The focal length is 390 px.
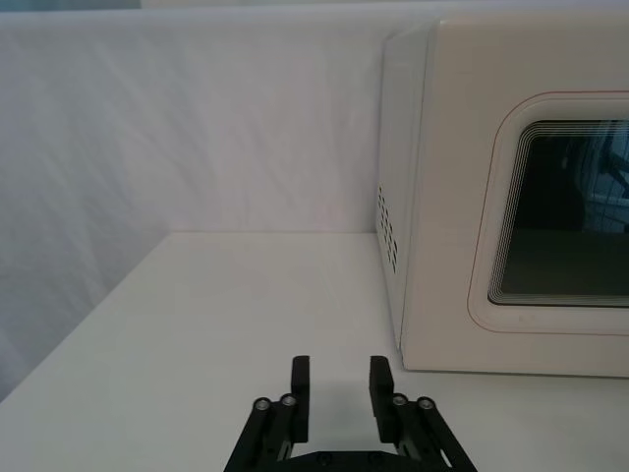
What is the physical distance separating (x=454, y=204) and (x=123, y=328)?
316 millimetres

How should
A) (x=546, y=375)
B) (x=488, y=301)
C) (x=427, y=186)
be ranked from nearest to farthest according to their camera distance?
(x=427, y=186), (x=488, y=301), (x=546, y=375)

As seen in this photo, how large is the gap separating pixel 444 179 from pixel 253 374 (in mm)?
207

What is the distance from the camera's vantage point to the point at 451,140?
22.1 centimetres

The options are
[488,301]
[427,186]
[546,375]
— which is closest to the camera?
[427,186]

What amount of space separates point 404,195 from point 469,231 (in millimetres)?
55

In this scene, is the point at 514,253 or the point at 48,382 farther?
the point at 48,382

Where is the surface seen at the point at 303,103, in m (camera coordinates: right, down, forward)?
(-0.019, -0.169, 0.497)

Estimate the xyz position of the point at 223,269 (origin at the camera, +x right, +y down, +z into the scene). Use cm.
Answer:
(-11.4, 4.1, 47.1)

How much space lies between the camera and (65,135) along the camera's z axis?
0.528 metres

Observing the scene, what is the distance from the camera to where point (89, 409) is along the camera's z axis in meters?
0.277

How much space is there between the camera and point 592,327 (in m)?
0.268

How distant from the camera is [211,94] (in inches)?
19.63

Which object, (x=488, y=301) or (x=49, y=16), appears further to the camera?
(x=49, y=16)

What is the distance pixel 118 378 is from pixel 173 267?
186 mm

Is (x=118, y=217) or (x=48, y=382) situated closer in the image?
(x=48, y=382)

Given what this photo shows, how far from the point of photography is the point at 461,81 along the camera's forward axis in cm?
20.6

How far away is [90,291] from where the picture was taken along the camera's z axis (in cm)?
63.4

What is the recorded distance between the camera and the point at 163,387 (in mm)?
298

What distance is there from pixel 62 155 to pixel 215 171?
0.217 metres

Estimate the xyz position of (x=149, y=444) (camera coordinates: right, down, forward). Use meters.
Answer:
(-0.109, 0.136, 0.250)

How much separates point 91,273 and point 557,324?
635 millimetres

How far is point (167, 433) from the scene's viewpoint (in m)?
0.259
